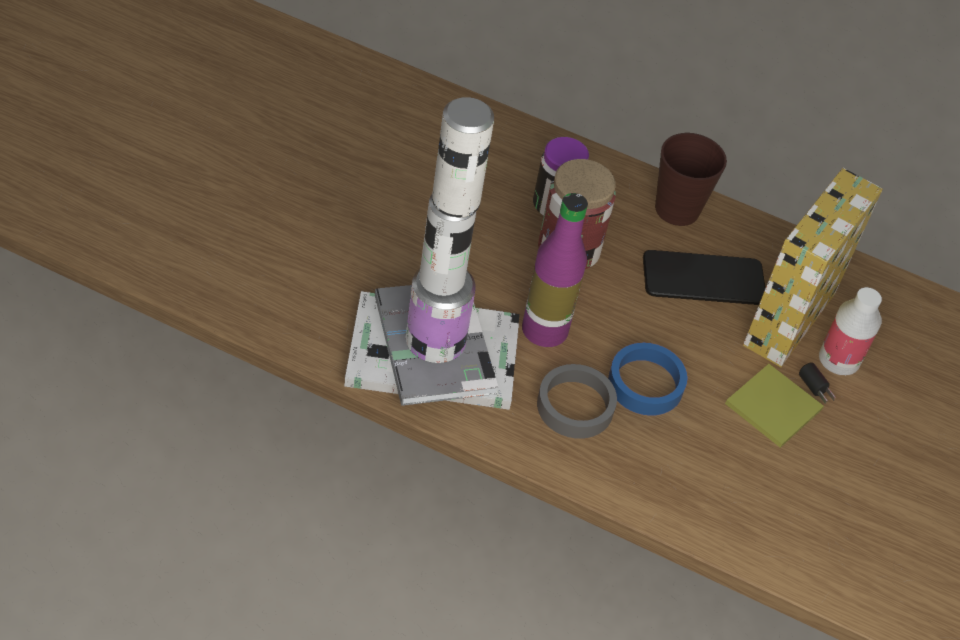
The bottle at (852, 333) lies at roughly one hundred eighty-six centimetres from the camera.
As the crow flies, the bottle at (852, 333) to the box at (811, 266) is thirteen centimetres.
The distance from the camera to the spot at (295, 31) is two hundred twenty-two centimetres.
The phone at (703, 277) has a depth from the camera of one hundred ninety-nine centimetres.
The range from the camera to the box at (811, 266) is one hundred seventy-eight centimetres.
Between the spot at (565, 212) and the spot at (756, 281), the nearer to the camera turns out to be the spot at (565, 212).
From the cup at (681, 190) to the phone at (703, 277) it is twelve centimetres.
